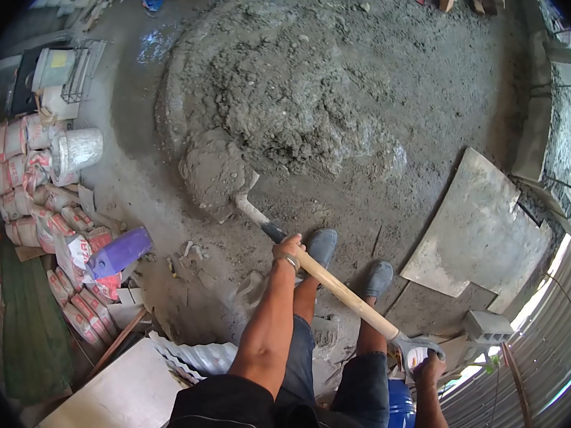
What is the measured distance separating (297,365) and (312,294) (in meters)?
0.299

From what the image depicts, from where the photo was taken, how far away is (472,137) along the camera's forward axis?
1.976 ft

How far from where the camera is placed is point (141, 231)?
112.4cm

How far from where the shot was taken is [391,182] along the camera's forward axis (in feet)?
2.519

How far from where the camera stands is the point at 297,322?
1.795 feet

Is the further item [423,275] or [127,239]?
[127,239]

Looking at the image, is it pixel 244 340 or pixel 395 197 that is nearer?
pixel 244 340

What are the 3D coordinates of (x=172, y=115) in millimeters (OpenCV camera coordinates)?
(-459, -402, 746)

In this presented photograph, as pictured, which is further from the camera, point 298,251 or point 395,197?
point 395,197

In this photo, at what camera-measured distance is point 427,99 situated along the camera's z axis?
2.030 feet

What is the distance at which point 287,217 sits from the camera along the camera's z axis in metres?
0.909

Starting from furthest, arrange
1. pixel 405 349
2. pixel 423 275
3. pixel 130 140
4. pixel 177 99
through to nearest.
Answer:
pixel 130 140
pixel 423 275
pixel 177 99
pixel 405 349

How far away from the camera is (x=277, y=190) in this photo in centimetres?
88.6

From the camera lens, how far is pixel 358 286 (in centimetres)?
95.4

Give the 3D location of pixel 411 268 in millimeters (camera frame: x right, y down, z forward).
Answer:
(555, 235, 832)

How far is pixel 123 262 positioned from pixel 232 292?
0.653 m

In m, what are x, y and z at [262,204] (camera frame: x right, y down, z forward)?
(-0.096, -0.041, 0.921)

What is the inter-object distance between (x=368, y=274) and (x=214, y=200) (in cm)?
71.5

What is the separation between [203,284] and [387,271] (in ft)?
3.187

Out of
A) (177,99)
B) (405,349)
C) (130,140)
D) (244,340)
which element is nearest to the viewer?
(244,340)

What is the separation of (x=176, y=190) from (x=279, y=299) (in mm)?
876

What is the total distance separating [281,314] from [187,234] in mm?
881

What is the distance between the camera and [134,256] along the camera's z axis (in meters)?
1.036
